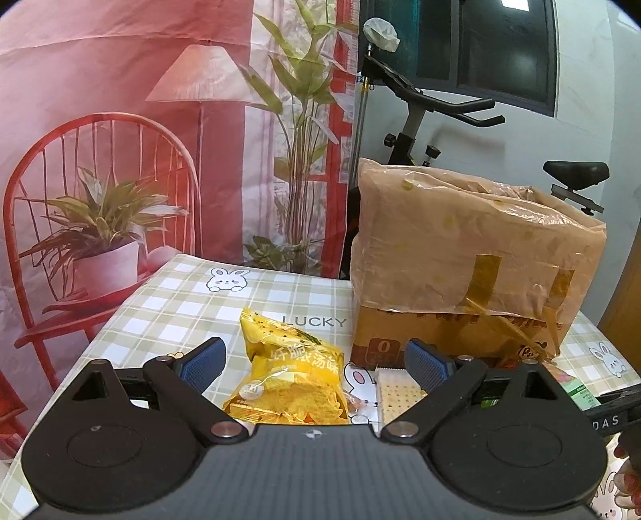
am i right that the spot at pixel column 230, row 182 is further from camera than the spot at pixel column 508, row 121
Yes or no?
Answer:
No.
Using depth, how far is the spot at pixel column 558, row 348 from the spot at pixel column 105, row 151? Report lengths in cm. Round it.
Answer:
77
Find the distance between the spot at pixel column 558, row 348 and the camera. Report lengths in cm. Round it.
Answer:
29
